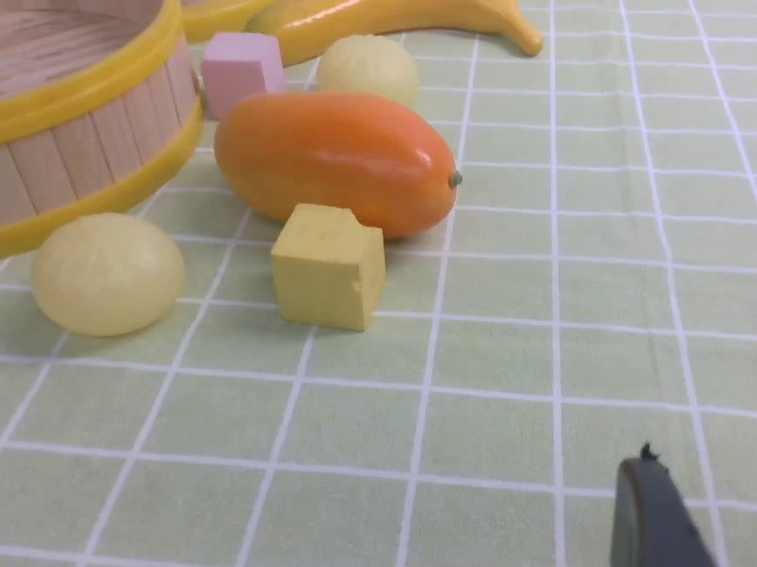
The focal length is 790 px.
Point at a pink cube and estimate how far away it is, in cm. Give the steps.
Position in the image: (240, 66)
Edge pixels: (202, 79), (280, 62)
Size in pixels = √((280 − 202)² + (79 − 62)²) = 80 px
Physical size ≈ 4.2 cm
Depth = focal length × physical size / size in pixels = 790 × 4.2 / 80 = 41.5 cm
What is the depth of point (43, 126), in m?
0.329
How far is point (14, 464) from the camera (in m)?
0.270
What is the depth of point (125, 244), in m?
0.300
